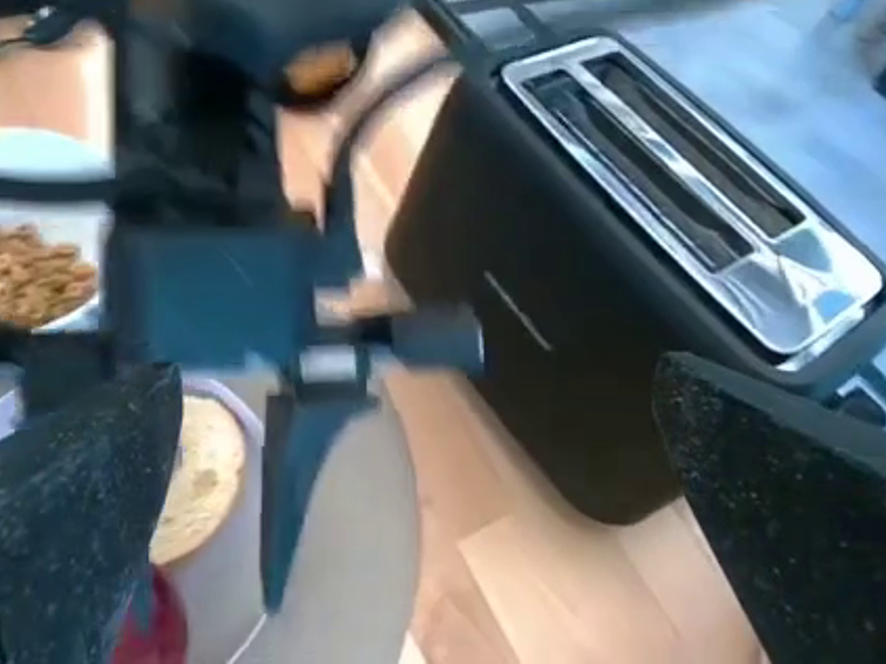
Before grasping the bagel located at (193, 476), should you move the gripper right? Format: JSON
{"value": false}

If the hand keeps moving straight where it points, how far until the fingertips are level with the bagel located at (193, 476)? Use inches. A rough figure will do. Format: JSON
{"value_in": 9}

